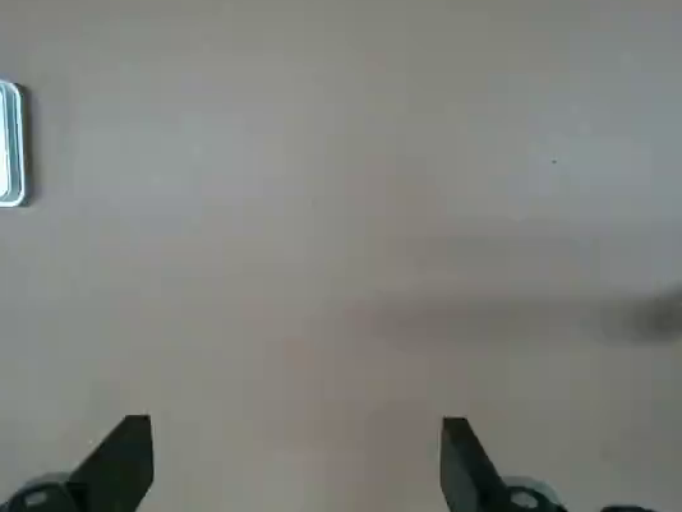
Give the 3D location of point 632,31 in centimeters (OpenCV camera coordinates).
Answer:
(35.2, -27.1, 60.8)

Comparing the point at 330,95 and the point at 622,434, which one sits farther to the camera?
the point at 622,434

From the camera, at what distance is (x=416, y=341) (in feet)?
2.114

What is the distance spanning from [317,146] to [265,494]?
46.9cm

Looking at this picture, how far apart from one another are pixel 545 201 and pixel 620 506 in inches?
17.06

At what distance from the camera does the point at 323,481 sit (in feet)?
2.178

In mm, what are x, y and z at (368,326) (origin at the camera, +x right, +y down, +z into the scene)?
(35, 91, 640)

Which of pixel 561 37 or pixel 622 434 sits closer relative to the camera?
pixel 561 37

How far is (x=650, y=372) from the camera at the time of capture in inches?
25.93

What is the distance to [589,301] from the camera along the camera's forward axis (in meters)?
0.645

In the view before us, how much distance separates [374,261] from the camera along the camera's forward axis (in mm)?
631

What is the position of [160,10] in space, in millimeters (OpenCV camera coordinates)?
(-217, -295, 590)

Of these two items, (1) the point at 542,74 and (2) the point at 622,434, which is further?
(2) the point at 622,434

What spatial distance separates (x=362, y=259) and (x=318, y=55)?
0.255 m

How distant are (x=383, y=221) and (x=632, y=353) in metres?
0.372

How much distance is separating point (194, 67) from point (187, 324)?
322 mm

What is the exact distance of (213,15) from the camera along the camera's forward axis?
0.592 m

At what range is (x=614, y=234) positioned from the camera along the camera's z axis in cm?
63.6

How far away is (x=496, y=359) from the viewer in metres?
0.650

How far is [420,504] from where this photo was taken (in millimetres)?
671

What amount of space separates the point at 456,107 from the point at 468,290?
0.748 ft
